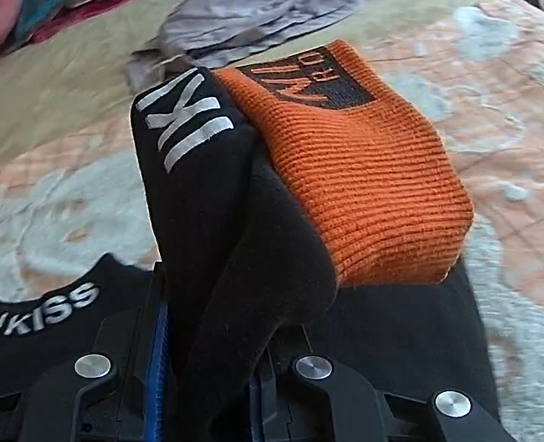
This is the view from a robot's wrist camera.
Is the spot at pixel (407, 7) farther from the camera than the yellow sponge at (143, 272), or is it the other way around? The camera can't see the yellow sponge from here.
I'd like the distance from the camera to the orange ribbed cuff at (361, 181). It's roughly 103mm from the lens.
